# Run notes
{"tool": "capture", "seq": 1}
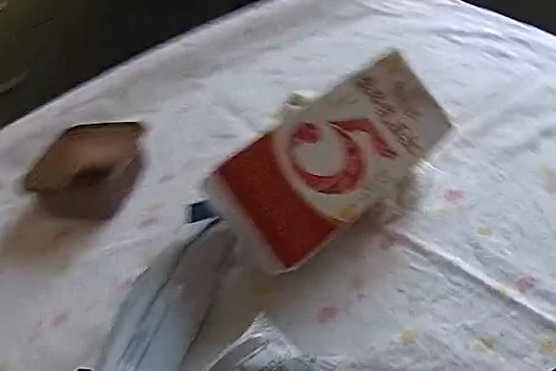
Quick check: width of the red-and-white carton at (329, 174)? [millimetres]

56 mm.

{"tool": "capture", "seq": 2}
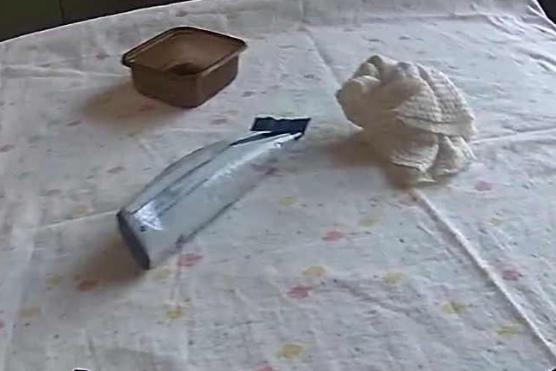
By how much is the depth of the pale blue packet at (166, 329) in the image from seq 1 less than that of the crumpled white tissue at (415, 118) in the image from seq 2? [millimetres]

90 mm.

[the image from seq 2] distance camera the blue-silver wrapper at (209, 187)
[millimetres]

249 mm.

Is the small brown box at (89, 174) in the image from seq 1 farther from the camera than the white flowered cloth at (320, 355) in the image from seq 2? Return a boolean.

True

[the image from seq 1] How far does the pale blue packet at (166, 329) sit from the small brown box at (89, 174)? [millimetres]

139 mm.

